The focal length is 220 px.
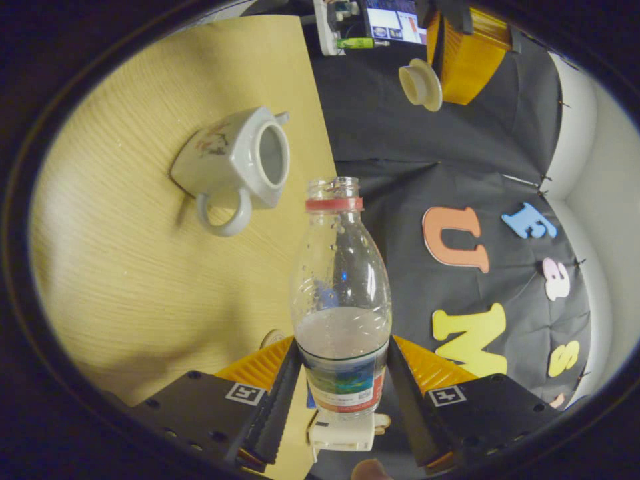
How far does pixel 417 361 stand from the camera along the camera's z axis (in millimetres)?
92

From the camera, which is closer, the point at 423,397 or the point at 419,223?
the point at 423,397

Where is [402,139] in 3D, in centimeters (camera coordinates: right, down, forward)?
(34.7, -51.9, 83.6)

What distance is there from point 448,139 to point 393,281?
2.646 ft

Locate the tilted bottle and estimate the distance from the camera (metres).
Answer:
(341, 293), 0.100 metres

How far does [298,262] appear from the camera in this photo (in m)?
0.111

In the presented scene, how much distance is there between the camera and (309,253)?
0.107 m

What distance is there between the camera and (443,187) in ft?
2.494

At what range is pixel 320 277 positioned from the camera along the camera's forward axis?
102 millimetres

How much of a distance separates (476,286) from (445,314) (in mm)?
170

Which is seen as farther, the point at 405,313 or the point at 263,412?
the point at 405,313

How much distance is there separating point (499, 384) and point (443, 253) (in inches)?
28.80

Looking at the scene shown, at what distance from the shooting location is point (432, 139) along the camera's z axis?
82.7 centimetres

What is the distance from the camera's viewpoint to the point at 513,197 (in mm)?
703

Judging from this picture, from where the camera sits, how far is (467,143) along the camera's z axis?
2.663 ft

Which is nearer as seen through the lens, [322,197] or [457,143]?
[322,197]

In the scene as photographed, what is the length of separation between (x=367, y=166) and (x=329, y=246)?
81.2 cm

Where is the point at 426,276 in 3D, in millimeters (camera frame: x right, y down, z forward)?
(358, 133, 671)

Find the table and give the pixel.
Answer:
(140, 279)
